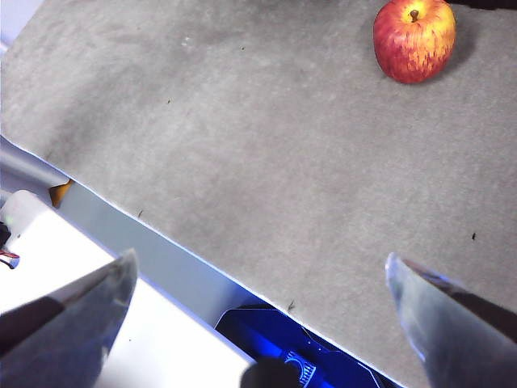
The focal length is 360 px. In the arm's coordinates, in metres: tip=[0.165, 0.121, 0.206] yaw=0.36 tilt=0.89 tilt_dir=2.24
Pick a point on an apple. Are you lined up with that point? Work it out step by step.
Apple: at (414, 39)
Going straight down, the gripper lands at: (347, 327)
Offset right in the picture: about 0.088 m
Offset up in the picture: about 0.219 m
Picture right, in the arm's axes = (cos(yaw), sin(yaw)) = (cos(0.36), sin(0.36)) = (0.936, 0.352)
Picture up, in the arm's axes = (-sin(yaw), cos(yaw)) = (-0.352, 0.936)
Move = offset right * picture right + offset up * picture up = 0.088 * (0.936, 0.352) + 0.219 * (-0.352, 0.936) = (0.005, 0.236) m
New position = tip + move = (0.165, 0.121) + (0.005, 0.236) = (0.170, 0.357) m
Distance to move = sqrt(0.005^2 + 0.236^2) = 0.236 m
Lined up (within 0.02 m)? 0.236 >= 0.02, so no
